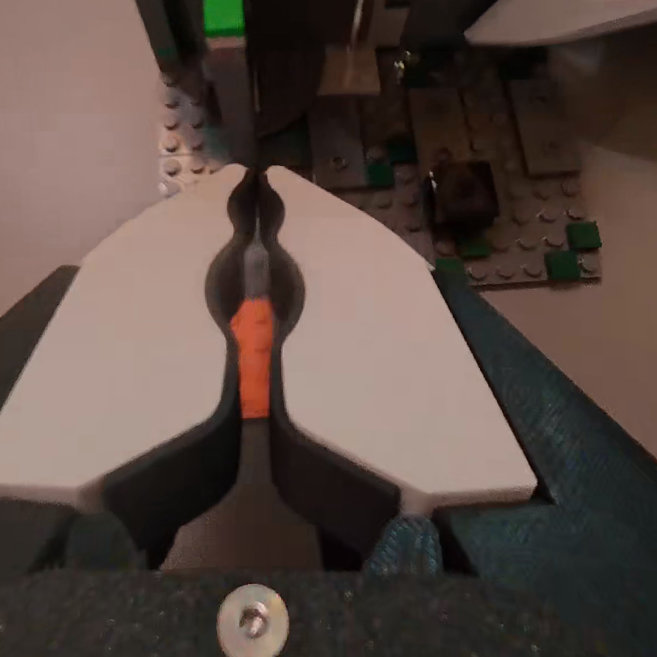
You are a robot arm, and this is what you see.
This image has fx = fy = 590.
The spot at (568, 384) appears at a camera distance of 3.3 in.
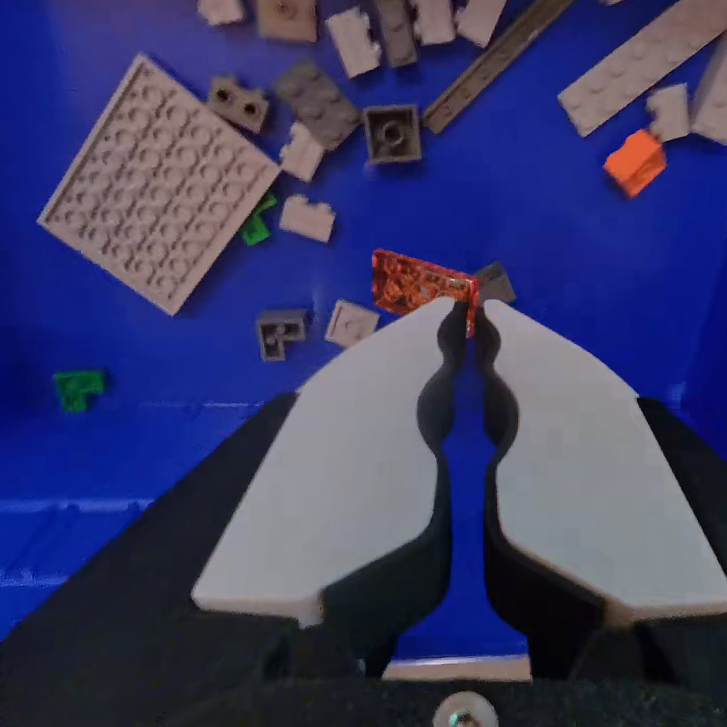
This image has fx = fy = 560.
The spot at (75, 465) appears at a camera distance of 8.3 in.
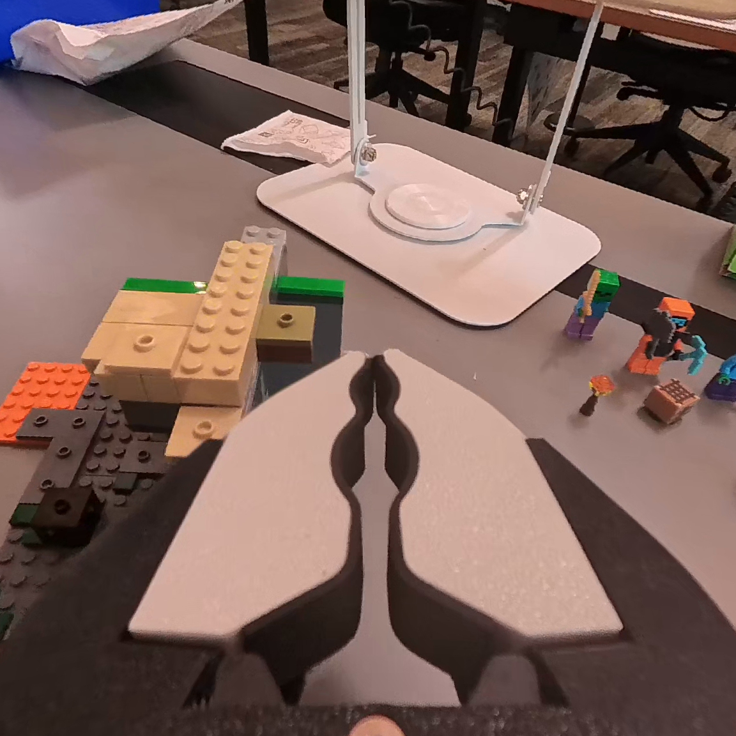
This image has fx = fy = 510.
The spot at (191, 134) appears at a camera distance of 18.5 in.
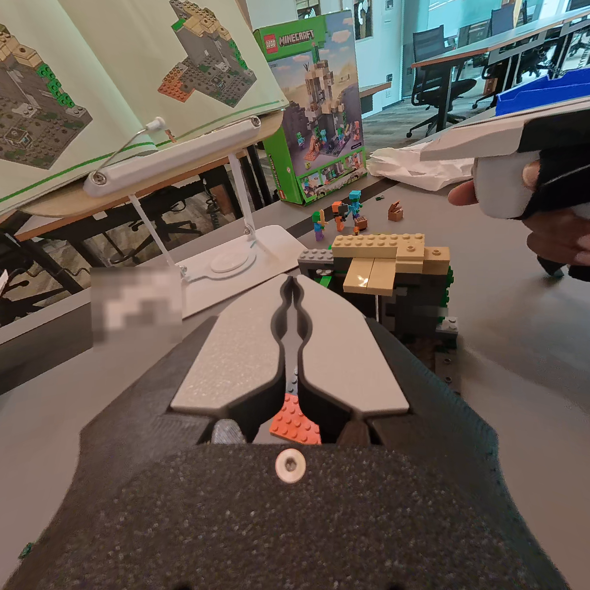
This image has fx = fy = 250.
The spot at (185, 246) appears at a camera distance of 19.8 in.
